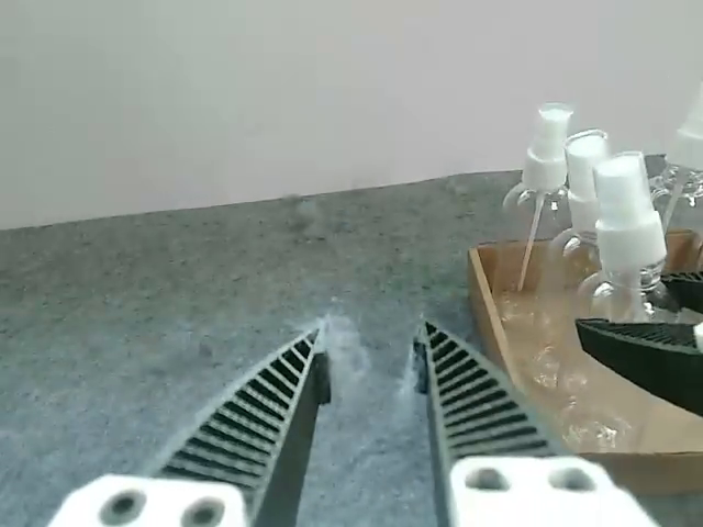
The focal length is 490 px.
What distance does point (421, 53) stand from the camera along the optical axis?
41.1 centimetres

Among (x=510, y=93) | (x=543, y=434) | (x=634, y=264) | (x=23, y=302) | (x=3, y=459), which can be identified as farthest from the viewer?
(x=510, y=93)

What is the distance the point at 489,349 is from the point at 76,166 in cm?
39.1

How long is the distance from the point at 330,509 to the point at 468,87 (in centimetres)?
35.0

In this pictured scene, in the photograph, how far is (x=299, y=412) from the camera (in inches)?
4.14

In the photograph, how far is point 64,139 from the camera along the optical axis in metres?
0.435

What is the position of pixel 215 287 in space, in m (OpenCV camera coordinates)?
(-0.105, 0.018, 0.386)

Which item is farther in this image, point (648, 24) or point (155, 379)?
point (648, 24)

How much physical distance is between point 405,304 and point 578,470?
0.275 meters

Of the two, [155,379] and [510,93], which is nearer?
[155,379]

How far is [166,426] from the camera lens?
290 millimetres

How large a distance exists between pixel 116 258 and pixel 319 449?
0.862 feet

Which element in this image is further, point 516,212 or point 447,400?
point 516,212

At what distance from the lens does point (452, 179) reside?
18.89 inches

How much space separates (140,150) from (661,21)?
0.457 m

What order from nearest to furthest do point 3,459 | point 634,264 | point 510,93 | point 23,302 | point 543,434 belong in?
point 543,434 → point 634,264 → point 3,459 → point 23,302 → point 510,93

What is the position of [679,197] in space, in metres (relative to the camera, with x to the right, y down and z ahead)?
(0.176, -0.035, 0.266)

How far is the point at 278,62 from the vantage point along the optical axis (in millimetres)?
408

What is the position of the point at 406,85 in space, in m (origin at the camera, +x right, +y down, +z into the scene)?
(0.049, -0.153, 0.426)

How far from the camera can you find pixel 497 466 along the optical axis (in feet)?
0.254

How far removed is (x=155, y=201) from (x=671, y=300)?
426mm

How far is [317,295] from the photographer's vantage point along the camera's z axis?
36.7cm

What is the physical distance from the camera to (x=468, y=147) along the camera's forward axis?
46.6 cm
